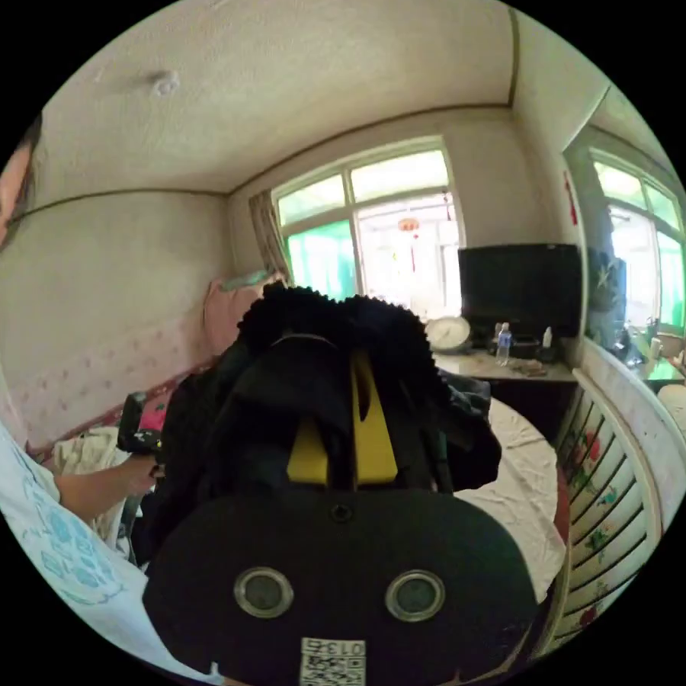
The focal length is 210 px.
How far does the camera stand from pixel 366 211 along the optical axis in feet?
6.137

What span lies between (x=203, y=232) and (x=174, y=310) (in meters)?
1.115

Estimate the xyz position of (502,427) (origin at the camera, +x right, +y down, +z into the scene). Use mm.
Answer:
(656, 336, 686)

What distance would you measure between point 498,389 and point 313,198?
2.473 metres

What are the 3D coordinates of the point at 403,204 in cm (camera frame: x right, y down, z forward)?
(56.9, -128.6, 170.7)

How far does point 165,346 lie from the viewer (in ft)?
6.265

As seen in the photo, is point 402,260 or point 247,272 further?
point 247,272

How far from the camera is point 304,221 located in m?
2.166

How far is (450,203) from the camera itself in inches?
57.96

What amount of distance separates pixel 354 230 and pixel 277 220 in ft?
3.286

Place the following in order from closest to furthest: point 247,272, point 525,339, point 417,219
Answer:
point 525,339 → point 417,219 → point 247,272

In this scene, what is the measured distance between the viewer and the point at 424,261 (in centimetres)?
182.6

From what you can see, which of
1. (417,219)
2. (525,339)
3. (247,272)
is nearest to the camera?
(525,339)

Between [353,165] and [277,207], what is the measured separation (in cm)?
105.9

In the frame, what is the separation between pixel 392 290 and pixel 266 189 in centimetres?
195.5

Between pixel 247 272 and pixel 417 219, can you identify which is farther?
pixel 247 272

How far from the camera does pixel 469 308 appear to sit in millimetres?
1437

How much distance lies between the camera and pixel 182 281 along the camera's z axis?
2.078m

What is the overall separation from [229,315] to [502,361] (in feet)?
8.205

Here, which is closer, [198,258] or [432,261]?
[432,261]

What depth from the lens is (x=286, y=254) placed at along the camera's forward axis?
7.542ft

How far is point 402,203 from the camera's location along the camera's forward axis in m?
1.704

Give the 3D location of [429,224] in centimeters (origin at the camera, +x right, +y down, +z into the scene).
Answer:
(78.7, -107.5, 168.0)
